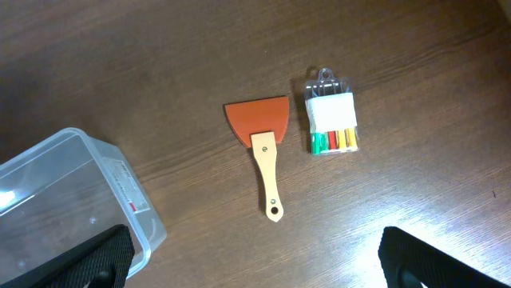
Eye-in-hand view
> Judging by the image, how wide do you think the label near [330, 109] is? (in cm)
6.6 cm
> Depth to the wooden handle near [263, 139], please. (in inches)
15.1 in
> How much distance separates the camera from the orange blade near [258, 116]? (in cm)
39.4 cm
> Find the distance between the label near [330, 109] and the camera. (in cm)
36.9 cm
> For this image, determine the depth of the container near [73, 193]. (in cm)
39.0 cm
